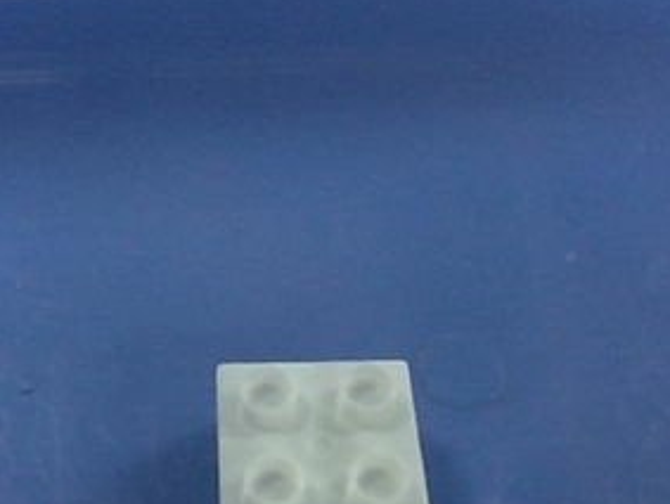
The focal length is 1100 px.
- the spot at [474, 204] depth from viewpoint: 9.2 inches
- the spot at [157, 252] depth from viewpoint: 8.6 inches
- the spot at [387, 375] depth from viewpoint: 7.1 inches
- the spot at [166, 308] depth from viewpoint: 8.3 inches
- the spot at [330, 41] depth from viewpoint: 10.3 inches
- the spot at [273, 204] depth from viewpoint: 9.0 inches
